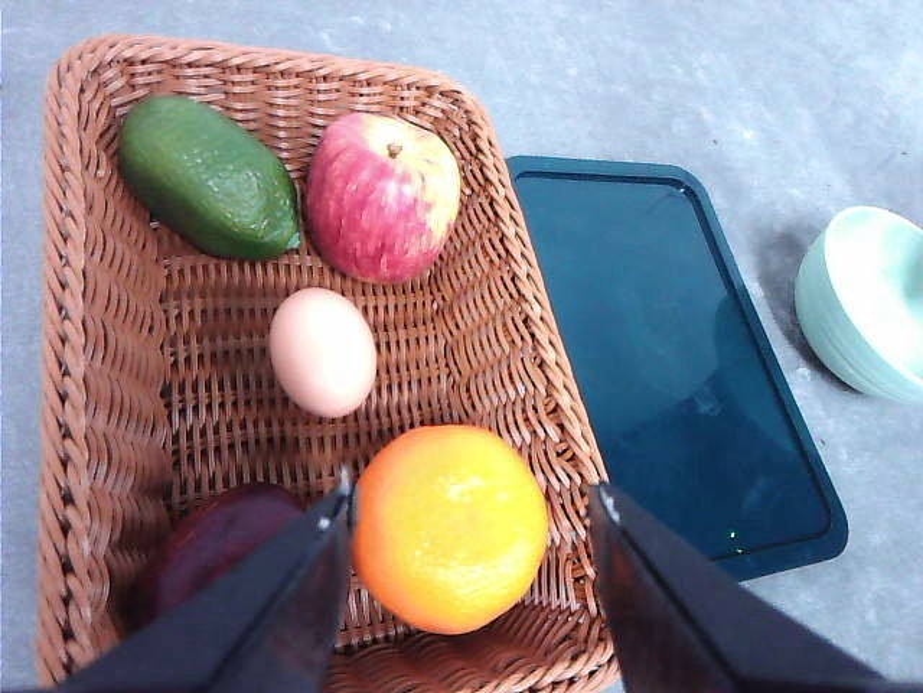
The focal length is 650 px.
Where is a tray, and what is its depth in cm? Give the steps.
Pixel: (703, 436)
Opposite edges: (582, 161), (761, 574)
Apparent span = sqrt((761 - 582)^2 + (574 - 161)^2) = 450 px
Actual span: about 27.1 cm
Depth = focal length * actual span / apparent span = 650 * 27.1 / 450 = 39.1 cm
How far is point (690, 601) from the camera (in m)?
0.084
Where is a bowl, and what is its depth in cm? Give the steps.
Pixel: (860, 275)
Opposite edges: (859, 207), (859, 390)
Apparent span = 390 - 207 = 183 px
Actual span: about 12.6 cm
Depth = focal length * actual span / apparent span = 650 * 12.6 / 183 = 44.8 cm
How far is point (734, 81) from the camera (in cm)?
56.1
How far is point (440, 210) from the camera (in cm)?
29.5
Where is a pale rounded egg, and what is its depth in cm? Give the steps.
Pixel: (322, 342)
Opposite edges: (323, 289), (323, 416)
Apparent span = 416 - 289 = 127 px
Actual span: about 5.6 cm
Depth = focal length * actual span / apparent span = 650 * 5.6 / 127 = 28.7 cm
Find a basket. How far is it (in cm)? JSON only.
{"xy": [165, 410], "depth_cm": 27.1}
